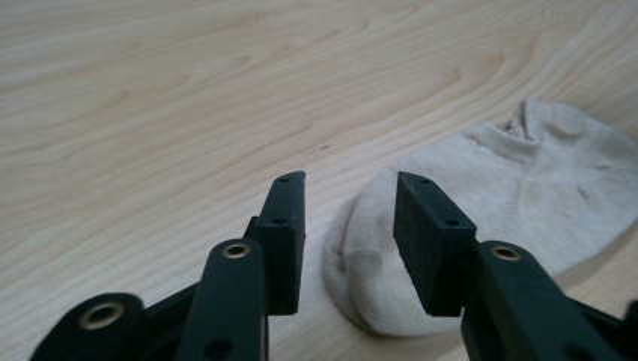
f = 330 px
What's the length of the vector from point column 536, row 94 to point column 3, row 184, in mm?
341 mm
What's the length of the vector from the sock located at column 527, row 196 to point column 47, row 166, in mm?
269 mm
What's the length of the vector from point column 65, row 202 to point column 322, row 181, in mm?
136 mm
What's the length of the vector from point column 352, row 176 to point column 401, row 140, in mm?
44 mm
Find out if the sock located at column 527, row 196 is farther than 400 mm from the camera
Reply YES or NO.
NO
